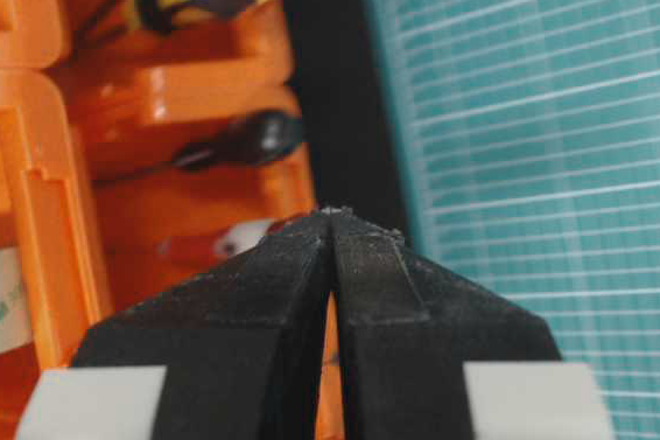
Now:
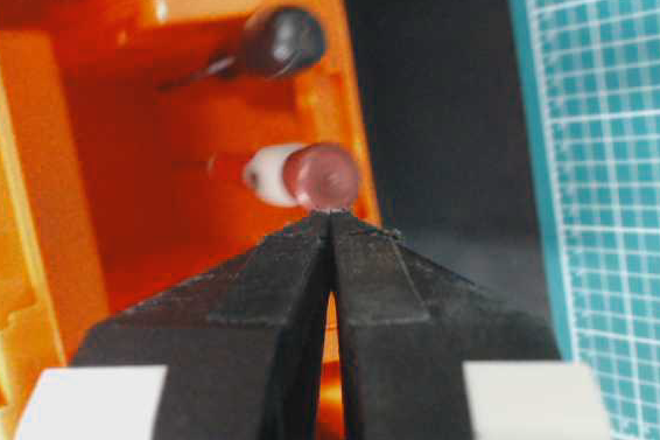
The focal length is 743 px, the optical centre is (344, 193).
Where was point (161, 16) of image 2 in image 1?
[158, 117]
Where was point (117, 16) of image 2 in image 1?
[109, 117]
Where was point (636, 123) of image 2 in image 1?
[498, 211]
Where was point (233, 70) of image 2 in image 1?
[209, 162]
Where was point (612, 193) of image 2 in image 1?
[483, 269]
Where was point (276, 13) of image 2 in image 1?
[265, 114]
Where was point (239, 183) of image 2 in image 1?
[204, 260]
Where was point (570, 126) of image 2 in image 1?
[445, 217]
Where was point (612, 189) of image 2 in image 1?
[483, 266]
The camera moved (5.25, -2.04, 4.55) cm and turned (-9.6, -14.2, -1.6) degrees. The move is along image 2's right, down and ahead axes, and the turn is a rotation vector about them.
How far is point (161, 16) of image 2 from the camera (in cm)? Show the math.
Same point in image 1: (158, 117)
Lens distortion: small
Without the rotation = (158, 117) rotated by (9.6, 14.2, 1.6) degrees = (347, -11)
Shift in x = 347 − 161 = 186 px
Pixels from centre = 347 − 344 = 3 px
Depth = (focal length × move right − pixels from centre × move ahead) ÷ shift = (743 × 5.25 − 3 × 4.55) ÷ 186 = (3900.75 − 13.65) ÷ 186 = 3887.1 ÷ 186 = 20.9 cm
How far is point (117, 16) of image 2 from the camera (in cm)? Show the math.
Same point in image 1: (109, 117)
Lens distortion: small
Without the rotation = (109, 117) rotated by (9.6, 14.2, 1.6) degrees = (301, -10)
Shift in x = 301 − 117 = 184 px
Pixels from centre = 301 − 344 = -43 px
Depth = (focal length × move right − pixels from centre × move ahead) ÷ shift = (743 × 5.25 − (-43) × 4.55) ÷ 184 = (3900.75 − (-195.65)) ÷ 184 = 4096.4 ÷ 184 = 22.3 cm
